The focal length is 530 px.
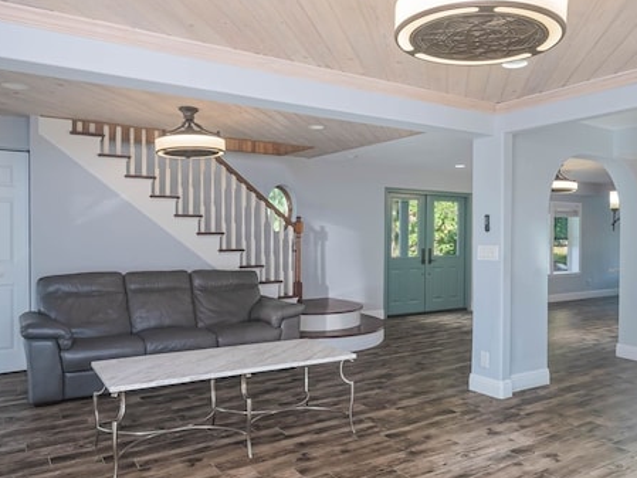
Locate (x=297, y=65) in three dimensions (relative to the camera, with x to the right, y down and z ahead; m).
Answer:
(-0.13, -1.08, 3.32)

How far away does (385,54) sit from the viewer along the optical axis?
10.2 ft

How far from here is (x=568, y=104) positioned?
3.90 m

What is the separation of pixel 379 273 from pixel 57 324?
5.06 m

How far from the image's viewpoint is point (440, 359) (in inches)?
234

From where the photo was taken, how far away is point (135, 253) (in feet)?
19.4

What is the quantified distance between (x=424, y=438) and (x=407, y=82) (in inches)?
97.7

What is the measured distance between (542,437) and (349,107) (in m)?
2.65

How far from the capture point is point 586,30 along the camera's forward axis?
2.65m

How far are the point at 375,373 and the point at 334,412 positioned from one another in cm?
118

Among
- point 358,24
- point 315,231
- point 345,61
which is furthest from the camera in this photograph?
point 315,231

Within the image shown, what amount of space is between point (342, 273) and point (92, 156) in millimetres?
4006

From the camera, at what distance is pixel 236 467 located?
10.9ft

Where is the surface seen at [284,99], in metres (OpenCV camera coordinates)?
(-0.21, -0.87, 3.33)

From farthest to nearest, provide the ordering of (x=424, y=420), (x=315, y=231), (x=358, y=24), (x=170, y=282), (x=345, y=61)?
(x=315, y=231) → (x=170, y=282) → (x=424, y=420) → (x=345, y=61) → (x=358, y=24)

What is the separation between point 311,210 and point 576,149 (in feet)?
12.8

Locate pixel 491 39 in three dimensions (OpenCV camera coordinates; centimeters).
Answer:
(64, -74, 192)

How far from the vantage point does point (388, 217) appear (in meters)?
8.77

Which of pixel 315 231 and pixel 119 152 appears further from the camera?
pixel 315 231

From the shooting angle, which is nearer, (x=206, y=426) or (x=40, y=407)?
(x=206, y=426)

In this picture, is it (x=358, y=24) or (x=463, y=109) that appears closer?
(x=358, y=24)

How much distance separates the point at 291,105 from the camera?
11.2ft

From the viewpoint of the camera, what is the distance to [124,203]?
5.82 m
